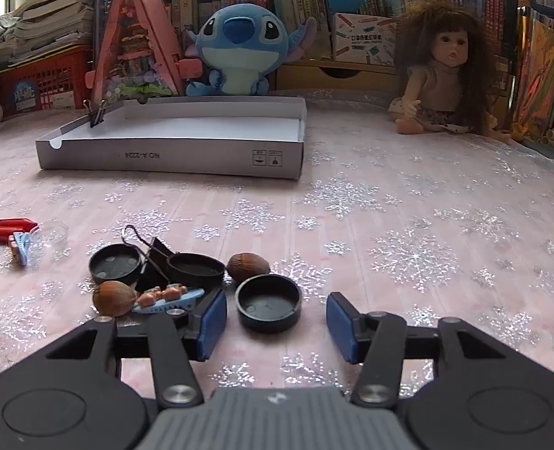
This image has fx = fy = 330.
whether the spot at pixel (478, 259) is farther from the viewer than the spot at pixel (28, 72) Answer: no
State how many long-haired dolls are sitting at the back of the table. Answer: One
So which is further, the grey cardboard box at (174, 147) or the point at (152, 255)? Answer: My answer is the grey cardboard box.
Report the depth value at the spot at pixel (305, 94). Answer in centimeters. Answer: Roughly 56 centimetres.
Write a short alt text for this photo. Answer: Robot gripper facing small objects on a floral-patterned table
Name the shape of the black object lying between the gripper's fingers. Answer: Round, like a disc
Looking at this photo, would you say the spot at pixel (267, 116) is nearer to the camera than the point at (169, 295)? Answer: no
